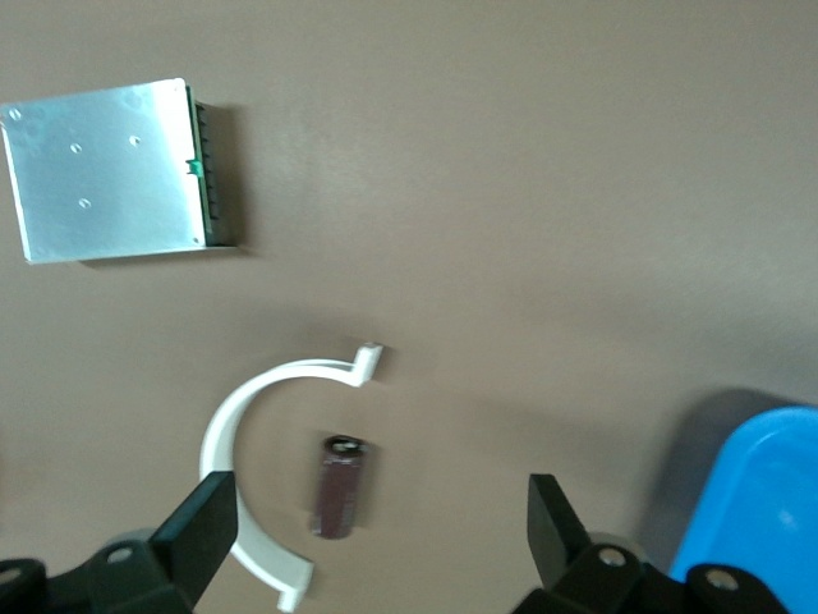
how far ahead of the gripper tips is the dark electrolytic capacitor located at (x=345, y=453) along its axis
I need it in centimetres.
Approximately 15.0 centimetres.
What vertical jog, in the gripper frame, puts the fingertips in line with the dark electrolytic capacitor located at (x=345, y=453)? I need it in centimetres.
Go 4.2 centimetres down.
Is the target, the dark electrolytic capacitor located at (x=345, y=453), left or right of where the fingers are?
Looks like left.
